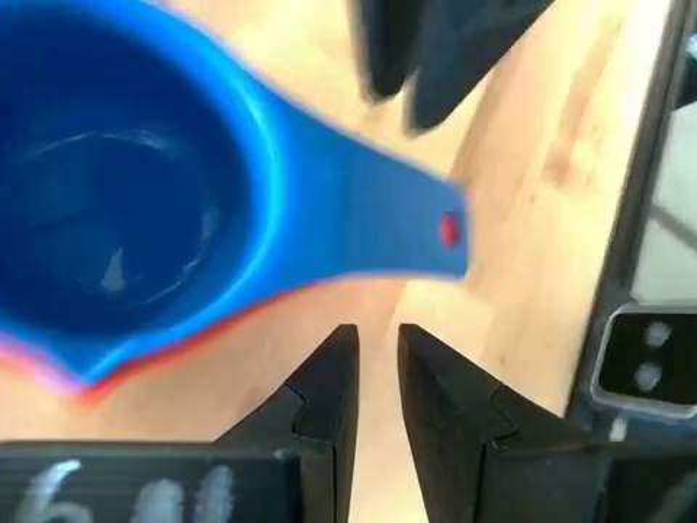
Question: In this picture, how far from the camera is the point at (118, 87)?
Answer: 11.2cm.

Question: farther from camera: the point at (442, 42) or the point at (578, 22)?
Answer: The point at (578, 22).

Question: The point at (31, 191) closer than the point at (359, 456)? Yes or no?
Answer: Yes.

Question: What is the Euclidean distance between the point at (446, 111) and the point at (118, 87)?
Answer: 8.1cm.

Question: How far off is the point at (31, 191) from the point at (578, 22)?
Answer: 26.9cm.

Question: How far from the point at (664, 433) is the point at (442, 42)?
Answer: 17.0cm.

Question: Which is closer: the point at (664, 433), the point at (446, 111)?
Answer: The point at (446, 111).

